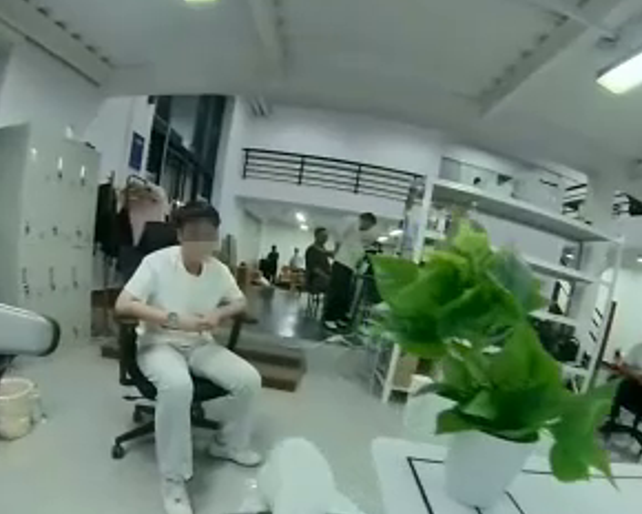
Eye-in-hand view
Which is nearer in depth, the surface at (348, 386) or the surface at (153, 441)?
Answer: surface at (153, 441)
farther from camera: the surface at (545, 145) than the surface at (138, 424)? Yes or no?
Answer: yes
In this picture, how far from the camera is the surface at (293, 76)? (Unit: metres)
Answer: 3.24
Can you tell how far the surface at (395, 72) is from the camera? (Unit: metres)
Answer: 3.11
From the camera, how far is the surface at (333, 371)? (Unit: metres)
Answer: 3.18
